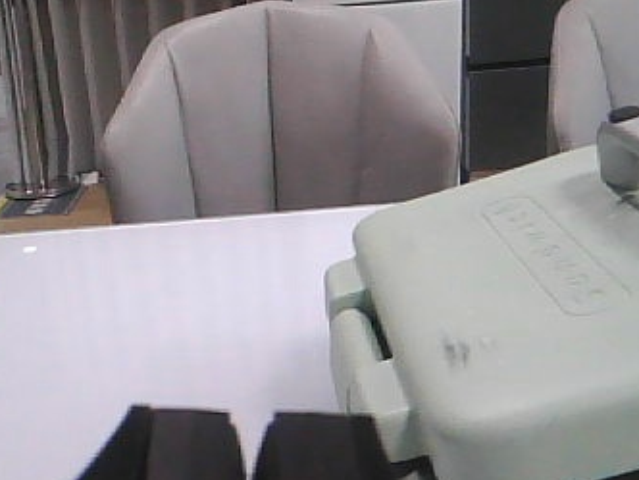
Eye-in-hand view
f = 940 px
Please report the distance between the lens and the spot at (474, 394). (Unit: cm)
35.3 cm.

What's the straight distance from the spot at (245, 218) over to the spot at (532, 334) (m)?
0.568 m.

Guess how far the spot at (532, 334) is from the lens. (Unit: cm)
37.9 cm.

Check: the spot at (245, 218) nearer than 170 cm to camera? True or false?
True.

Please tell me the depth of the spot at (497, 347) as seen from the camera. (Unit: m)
0.377 m.

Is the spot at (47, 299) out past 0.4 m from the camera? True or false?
True.

